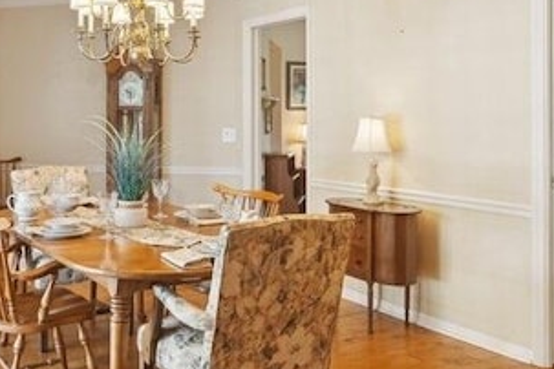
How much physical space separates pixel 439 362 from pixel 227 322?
1.95 m

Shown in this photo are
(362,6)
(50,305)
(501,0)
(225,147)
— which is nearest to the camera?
(50,305)

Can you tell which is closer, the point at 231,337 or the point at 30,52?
the point at 231,337

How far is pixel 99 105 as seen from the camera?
6.12 meters

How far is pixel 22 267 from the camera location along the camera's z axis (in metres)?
3.48

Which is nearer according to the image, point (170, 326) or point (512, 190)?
point (170, 326)

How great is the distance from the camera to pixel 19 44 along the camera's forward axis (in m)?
5.99

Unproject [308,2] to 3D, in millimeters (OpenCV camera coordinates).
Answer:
(233, -1417, 5030)

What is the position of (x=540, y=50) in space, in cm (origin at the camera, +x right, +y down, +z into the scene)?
(136, -72, 362)

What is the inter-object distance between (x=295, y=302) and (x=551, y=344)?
6.69 feet

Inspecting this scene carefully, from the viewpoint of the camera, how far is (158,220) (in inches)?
128

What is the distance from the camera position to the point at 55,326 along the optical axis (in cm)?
269

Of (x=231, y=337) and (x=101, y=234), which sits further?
(x=101, y=234)

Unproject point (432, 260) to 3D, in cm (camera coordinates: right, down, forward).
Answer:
(94, 46, 430)

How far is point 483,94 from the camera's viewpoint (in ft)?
12.8

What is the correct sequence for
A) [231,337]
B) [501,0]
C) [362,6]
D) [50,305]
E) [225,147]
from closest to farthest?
[231,337], [50,305], [501,0], [362,6], [225,147]

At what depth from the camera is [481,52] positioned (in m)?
3.90

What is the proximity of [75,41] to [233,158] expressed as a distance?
1929 mm

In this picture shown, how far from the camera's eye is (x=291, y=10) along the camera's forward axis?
516cm

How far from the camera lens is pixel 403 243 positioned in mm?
4124

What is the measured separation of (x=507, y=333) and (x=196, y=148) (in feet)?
10.2

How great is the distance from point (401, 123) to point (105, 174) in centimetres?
302

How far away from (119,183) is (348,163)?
2.22 meters
